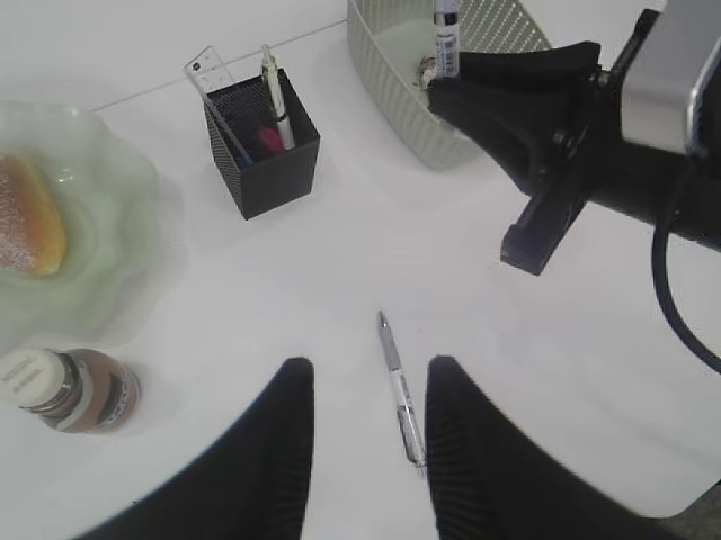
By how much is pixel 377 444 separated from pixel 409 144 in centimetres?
29.3

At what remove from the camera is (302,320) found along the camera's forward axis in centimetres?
50.7

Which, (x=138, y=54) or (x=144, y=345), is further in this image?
(x=138, y=54)

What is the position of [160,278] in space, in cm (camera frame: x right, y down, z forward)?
(-18.1, 2.4, 49.9)

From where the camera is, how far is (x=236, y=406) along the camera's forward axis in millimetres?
474

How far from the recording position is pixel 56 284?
481mm

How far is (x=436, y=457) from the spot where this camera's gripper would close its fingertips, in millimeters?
20

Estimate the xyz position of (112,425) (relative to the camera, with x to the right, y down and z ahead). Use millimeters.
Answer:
(-185, 129, 414)

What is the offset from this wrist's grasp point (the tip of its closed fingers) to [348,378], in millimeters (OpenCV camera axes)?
(-14, 82, 376)

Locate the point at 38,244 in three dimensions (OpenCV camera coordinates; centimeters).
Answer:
(-25.5, -0.6, 44.2)

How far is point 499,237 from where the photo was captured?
0.567m

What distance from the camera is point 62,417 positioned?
0.354 meters

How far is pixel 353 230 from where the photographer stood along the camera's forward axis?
1.785 ft

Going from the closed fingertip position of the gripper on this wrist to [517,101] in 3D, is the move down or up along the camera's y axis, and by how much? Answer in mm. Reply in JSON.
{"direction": "up", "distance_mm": 104}

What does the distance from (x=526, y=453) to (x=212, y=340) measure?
1.440ft

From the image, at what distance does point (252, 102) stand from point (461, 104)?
0.832ft

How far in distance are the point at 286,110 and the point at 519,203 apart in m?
0.263

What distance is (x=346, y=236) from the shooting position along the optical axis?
54.0 centimetres

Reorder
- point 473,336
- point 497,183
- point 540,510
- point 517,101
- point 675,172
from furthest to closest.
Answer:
1. point 497,183
2. point 473,336
3. point 517,101
4. point 675,172
5. point 540,510

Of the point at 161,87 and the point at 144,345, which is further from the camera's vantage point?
the point at 161,87

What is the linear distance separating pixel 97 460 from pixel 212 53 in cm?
33.3

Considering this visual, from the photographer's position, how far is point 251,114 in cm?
49.1

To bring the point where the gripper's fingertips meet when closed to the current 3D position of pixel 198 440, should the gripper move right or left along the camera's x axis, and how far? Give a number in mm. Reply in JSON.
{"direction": "left", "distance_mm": 137}

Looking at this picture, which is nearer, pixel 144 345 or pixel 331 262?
pixel 144 345

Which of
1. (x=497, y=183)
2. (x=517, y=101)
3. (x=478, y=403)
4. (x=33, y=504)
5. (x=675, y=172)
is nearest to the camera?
(x=478, y=403)

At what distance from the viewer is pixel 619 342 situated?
0.551 metres

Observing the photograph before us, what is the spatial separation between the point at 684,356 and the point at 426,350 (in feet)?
0.872
